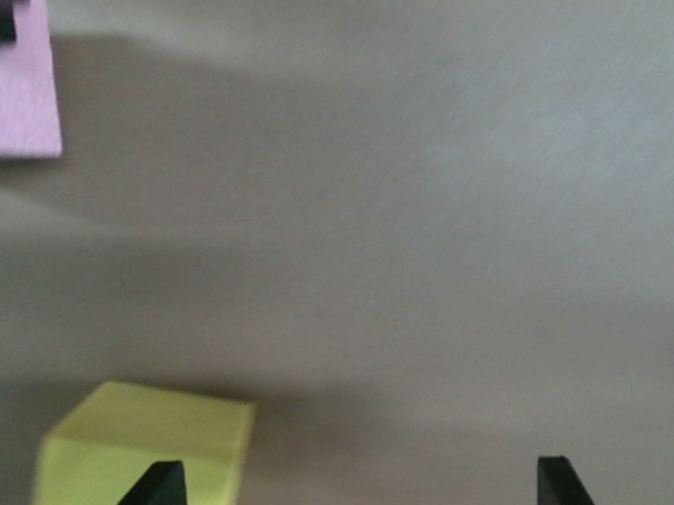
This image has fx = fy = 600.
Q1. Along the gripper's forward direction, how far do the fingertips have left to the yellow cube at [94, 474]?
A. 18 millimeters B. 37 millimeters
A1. B

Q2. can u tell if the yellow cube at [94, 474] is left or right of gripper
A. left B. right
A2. A

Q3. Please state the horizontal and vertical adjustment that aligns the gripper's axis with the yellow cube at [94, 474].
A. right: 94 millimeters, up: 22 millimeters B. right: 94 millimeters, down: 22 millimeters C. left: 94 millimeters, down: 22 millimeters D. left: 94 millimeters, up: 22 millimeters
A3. C

